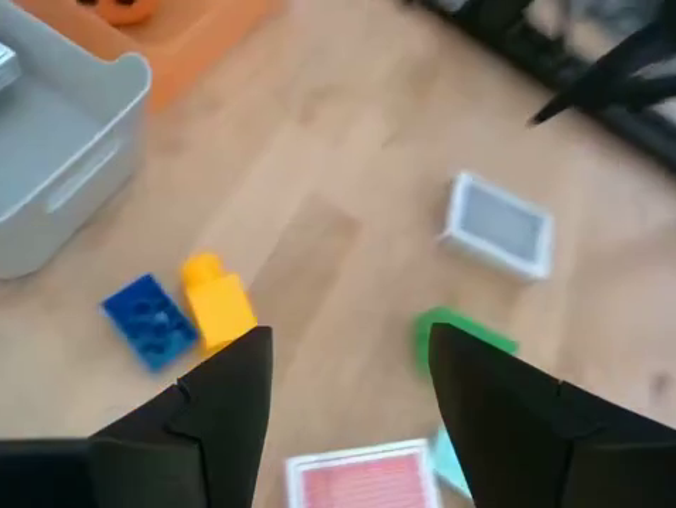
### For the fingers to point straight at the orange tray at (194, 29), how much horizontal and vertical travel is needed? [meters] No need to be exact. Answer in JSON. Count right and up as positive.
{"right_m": -0.08, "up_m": 0.09}

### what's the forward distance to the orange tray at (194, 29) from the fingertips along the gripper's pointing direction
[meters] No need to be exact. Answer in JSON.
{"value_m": 0.23}

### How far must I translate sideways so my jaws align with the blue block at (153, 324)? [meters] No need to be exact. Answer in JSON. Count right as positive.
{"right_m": -0.10}

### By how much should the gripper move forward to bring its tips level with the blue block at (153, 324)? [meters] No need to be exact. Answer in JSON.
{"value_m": 0.13}

